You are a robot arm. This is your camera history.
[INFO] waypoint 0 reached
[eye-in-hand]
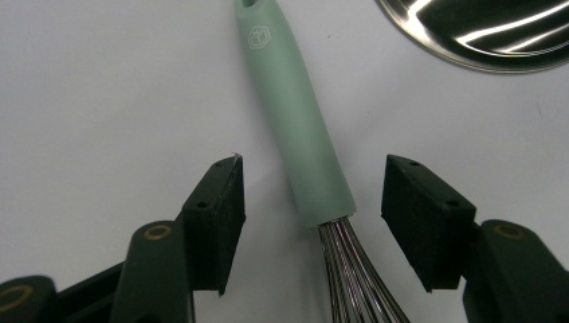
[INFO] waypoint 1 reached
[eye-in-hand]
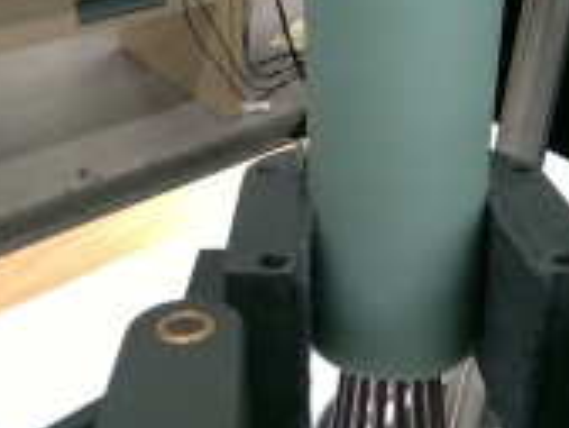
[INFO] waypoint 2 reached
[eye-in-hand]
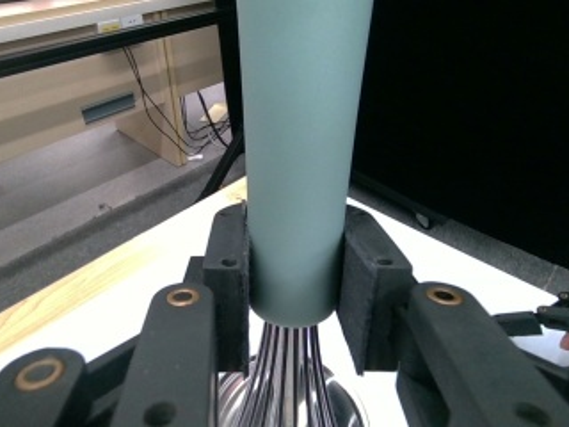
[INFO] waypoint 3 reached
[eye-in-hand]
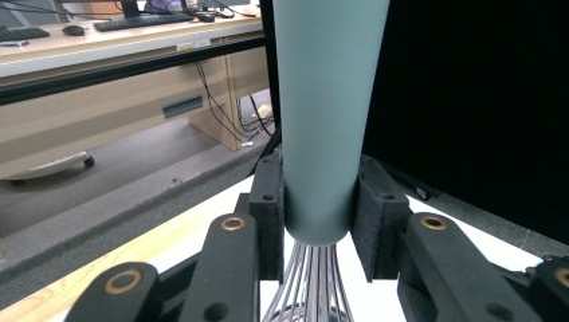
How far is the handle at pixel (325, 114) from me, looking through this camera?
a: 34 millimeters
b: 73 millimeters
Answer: b
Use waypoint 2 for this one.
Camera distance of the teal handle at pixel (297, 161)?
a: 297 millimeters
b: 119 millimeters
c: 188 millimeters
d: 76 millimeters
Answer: d
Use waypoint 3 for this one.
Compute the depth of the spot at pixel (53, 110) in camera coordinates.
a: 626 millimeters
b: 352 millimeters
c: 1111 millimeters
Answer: c
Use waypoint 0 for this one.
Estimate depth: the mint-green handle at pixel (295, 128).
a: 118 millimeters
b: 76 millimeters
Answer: a
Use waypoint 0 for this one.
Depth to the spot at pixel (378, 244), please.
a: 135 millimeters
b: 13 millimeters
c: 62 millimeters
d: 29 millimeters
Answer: a
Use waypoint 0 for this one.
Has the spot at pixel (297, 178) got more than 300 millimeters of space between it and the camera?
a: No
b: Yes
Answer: a
